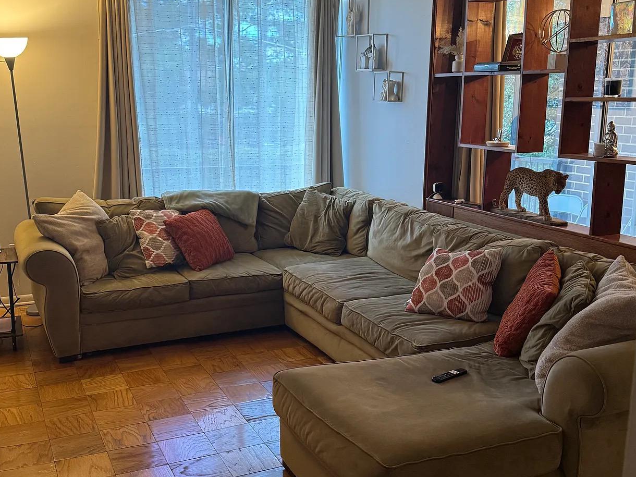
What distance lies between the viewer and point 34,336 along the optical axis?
428 cm

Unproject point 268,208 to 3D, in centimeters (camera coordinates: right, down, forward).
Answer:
(-34, -21, 486)

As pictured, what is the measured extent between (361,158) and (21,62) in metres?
2.66

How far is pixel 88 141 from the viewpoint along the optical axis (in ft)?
16.3

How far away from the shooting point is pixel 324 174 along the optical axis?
5845 mm

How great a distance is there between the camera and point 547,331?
2.64 metres

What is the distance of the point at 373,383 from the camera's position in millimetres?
2484

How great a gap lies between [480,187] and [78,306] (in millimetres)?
2596

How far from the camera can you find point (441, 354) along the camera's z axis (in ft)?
9.20

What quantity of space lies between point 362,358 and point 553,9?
247 centimetres

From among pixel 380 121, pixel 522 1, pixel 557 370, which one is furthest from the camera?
pixel 380 121

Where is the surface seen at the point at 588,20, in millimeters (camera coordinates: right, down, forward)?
(1349, -1086, 3538)

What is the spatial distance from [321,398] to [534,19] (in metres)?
2.61

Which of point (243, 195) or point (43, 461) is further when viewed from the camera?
point (243, 195)

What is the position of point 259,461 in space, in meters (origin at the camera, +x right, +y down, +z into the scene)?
(-0.24, 0.91, 2.80)

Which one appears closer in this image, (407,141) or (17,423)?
(17,423)

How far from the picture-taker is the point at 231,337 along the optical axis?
432cm

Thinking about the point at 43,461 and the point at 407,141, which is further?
the point at 407,141

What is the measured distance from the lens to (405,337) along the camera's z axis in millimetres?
3099

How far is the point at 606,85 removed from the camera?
3.47 m

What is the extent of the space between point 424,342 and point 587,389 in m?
0.95

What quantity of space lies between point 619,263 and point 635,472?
7.18 feet

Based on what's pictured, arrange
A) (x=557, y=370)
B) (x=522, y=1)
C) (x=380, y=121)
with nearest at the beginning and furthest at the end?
(x=557, y=370) < (x=522, y=1) < (x=380, y=121)
